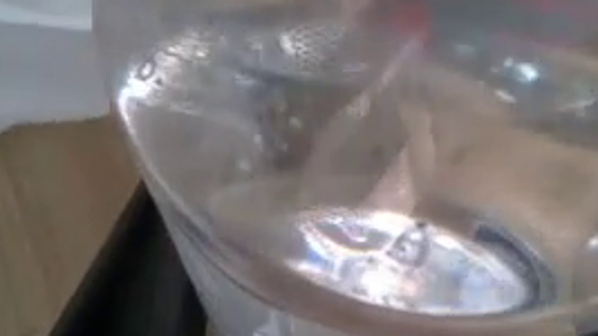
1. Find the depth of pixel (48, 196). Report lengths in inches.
Around 11.5 inches
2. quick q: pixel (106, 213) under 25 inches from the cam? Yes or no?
Yes
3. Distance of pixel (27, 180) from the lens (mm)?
Around 288 millimetres
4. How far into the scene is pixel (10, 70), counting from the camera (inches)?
Around 10.3 inches
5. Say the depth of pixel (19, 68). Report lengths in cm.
Around 26.3 centimetres
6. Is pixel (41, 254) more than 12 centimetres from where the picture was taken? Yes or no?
Yes
